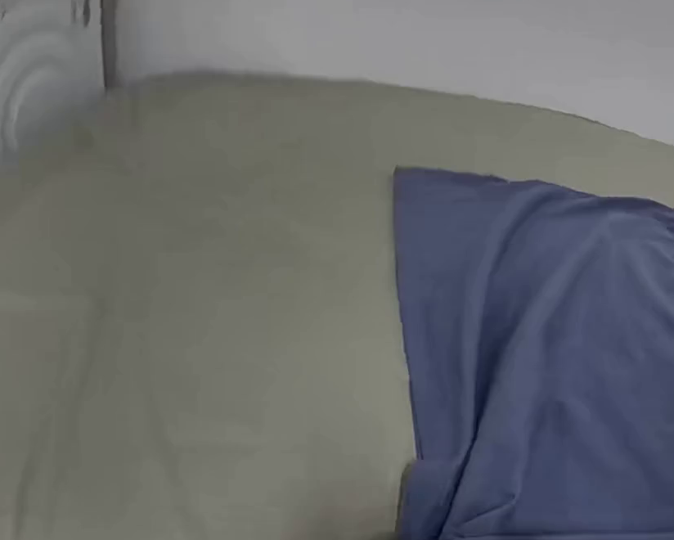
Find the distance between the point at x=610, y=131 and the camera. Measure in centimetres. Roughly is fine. Depth: 99 cm.
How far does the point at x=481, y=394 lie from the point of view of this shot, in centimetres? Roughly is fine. The point at x=481, y=394 sits about 27 cm away.
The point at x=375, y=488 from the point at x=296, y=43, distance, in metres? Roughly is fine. That's roughly 1.17 m.
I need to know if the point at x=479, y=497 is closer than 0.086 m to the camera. no
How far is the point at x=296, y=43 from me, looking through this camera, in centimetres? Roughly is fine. Close to 115 cm.
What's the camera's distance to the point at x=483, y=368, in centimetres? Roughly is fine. Around 29 cm.
